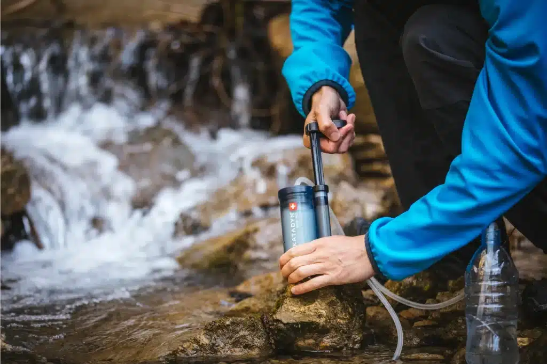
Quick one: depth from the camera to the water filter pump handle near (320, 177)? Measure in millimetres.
1356 mm

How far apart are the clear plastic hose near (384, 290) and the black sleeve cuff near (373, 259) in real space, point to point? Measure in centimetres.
17.8 cm

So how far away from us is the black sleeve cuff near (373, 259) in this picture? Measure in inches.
48.0 in

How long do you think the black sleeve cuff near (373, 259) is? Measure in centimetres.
8.0 cm

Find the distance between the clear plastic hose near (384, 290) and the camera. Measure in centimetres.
137.7 cm

